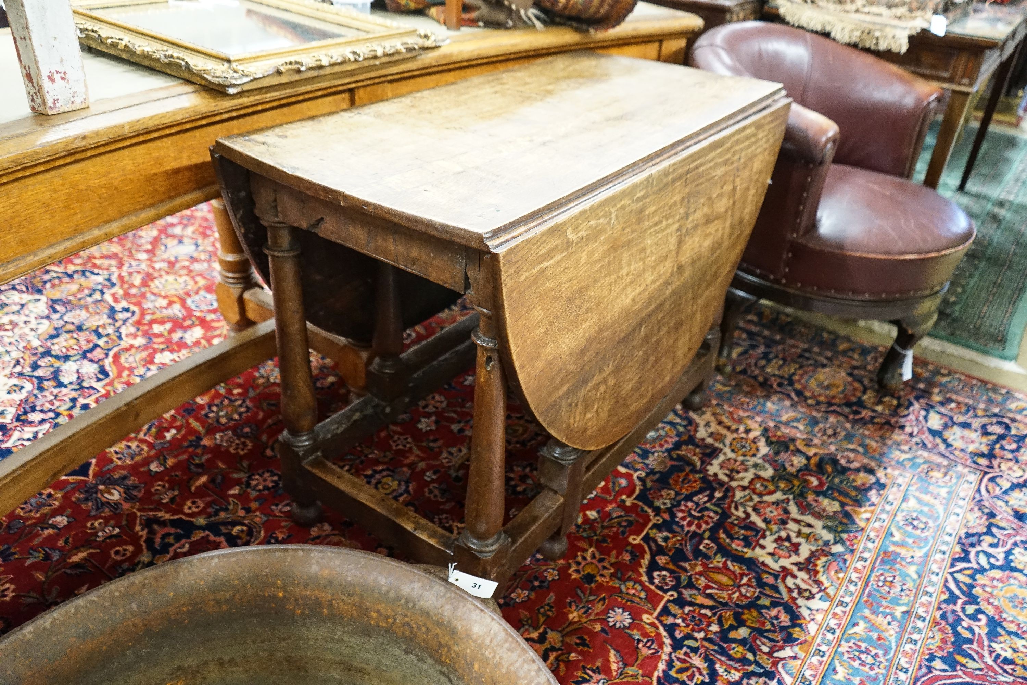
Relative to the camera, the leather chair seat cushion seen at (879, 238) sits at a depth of 2.4m.
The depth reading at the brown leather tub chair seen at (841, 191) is 2.6m.
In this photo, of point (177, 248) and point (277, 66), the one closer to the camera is point (277, 66).
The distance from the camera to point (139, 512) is 2.2m.
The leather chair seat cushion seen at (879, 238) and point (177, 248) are 2.0m apart.
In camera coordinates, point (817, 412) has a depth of 2.7m.
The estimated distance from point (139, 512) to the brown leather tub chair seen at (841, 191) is 1.7m.
